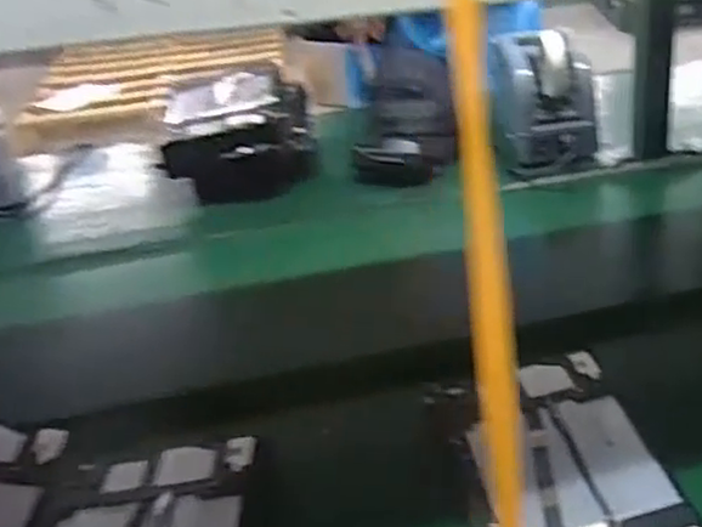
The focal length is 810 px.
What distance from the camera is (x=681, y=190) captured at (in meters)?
1.089

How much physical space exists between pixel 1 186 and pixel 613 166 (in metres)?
0.801

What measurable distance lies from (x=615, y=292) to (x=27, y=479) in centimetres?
81.0

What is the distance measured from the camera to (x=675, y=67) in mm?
1240

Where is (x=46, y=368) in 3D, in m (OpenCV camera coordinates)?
(-0.369, 0.137, 1.141)

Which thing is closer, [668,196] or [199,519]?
[199,519]

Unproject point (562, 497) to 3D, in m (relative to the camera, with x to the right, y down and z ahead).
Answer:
(0.156, 0.173, 0.572)

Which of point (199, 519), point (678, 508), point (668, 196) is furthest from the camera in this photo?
point (668, 196)

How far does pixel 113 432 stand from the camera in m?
0.725

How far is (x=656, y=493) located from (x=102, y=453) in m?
0.438

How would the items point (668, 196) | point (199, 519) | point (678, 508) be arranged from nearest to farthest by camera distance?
point (678, 508)
point (199, 519)
point (668, 196)

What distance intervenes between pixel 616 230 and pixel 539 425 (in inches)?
22.28

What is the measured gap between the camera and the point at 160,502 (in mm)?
648

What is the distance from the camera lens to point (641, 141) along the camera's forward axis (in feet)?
3.461

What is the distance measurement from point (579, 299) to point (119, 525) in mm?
758

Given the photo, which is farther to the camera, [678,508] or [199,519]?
[199,519]

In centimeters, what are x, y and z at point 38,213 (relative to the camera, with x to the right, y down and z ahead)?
(-40.0, -6.4, 121.9)

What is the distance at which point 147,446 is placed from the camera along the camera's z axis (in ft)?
2.321

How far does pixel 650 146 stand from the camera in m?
1.051

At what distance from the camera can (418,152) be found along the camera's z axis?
3.705 ft

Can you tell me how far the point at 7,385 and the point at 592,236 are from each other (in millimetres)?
784

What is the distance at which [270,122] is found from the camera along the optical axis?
1.096 metres
